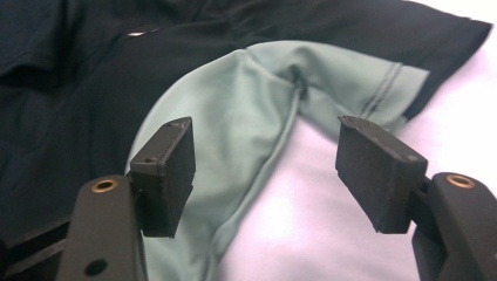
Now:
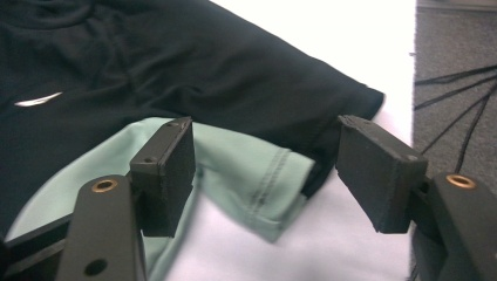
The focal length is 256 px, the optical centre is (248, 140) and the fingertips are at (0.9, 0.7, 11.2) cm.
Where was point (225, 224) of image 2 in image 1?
[325, 144]
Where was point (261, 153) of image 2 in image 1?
[376, 64]
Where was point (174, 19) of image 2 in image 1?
out of view
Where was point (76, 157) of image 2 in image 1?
[194, 67]
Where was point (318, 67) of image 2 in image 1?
[413, 8]
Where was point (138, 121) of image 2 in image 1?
[241, 48]
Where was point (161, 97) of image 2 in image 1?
[260, 31]
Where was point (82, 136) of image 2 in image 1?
[197, 52]
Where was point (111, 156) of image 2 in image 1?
[222, 72]
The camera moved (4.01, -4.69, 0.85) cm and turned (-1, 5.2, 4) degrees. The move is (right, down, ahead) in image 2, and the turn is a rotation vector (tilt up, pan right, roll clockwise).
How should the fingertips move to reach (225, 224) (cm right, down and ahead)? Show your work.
Match in image 1: (325, 144)
Lens distortion: small
Corrected for the turn = (325, 144) rotated by (1, -5.2, -4) degrees = (300, 135)
Shift in y = 135 − 224 = -89 px
Pixels from centre = 135 − 140 = -5 px
Depth = (focal length × move down − pixels from centre × move ahead) ÷ shift = (256 × (-4.69) − (-5) × 0.85) ÷ (-89) = (-1200.64 − (-4.25)) ÷ (-89) = -1196.39 ÷ (-89) = 13.4 cm
Right of the camera = (x − centre x) × depth ÷ focal length = (225 − 248) × 13.4 ÷ 256 = -1.2 cm
Down from the camera = (y − centre y) × depth ÷ focal length = (224 − 140) × 13.4 ÷ 256 = 4.4 cm
From the fingertips = (right, down, depth) − fingertips = (-1.2, 4.4, 13.4) − (0.9, 0.7, 11.2) = (-2.1, 3.7, 2.2) cm
Would the fingertips close on that exact spot? no
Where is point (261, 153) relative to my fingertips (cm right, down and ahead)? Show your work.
Match in image 1: (376, 64)
Lens distortion: small
Corrected for the turn = (376, 64) rotated by (1, -5.2, -4) degrees = (343, 54)
Shift in y = 54 − 153 = -99 px
Pixels from centre = 54 − 140 = -86 px
Depth = (focal length × move down − pixels from centre × move ahead) ÷ shift = (256 × (-4.69) − (-86) × 0.85) ÷ (-99) = (-1200.64 − (-73.1)) ÷ (-99) = -1127.54 ÷ (-99) = 11.4 cm
Right of the camera = (x − centre x) × depth ÷ focal length = (261 − 248) × 11.4 ÷ 256 = 0.6 cm
Down from the camera = (y − centre y) × depth ÷ focal length = (153 − 140) × 11.4 ÷ 256 = 0.6 cm
From the fingertips = (right, down, depth) − fingertips = (0.6, 0.6, 11.4) − (0.9, 0.7, 11.2) = (-0.3, -0.1, 0.2) cm
Would the fingertips close on that exact spot? yes
